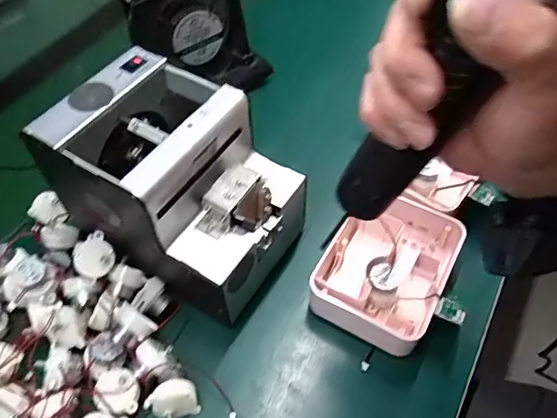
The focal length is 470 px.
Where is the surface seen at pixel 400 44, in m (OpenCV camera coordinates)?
(0.049, -0.066, 0.192)

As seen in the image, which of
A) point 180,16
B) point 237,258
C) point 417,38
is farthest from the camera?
point 180,16

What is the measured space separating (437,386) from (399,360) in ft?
0.11

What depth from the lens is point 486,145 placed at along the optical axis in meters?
0.22

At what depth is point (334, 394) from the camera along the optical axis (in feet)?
1.23

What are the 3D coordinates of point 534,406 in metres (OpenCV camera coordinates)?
(0.241, 0.187, 0.448)

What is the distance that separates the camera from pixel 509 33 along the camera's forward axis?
155 mm

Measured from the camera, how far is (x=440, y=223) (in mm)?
432

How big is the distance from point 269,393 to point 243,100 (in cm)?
23.3

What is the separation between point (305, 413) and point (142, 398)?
125 mm

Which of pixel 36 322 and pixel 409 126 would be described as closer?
pixel 409 126

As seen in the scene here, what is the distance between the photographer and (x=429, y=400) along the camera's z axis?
0.37m

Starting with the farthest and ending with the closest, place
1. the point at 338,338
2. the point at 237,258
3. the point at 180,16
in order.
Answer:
1. the point at 180,16
2. the point at 338,338
3. the point at 237,258

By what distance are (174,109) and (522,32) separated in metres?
0.33

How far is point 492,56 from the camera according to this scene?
16.1 cm

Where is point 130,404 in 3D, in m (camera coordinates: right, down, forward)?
(-0.109, 0.144, 0.350)

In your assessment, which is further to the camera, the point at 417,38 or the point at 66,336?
the point at 66,336

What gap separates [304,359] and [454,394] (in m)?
0.12

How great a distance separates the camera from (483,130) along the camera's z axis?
0.21 metres

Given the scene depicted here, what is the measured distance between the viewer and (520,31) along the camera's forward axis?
154 mm

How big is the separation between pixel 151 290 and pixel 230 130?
149 millimetres

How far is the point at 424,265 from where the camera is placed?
16.84 inches

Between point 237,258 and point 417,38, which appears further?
point 237,258
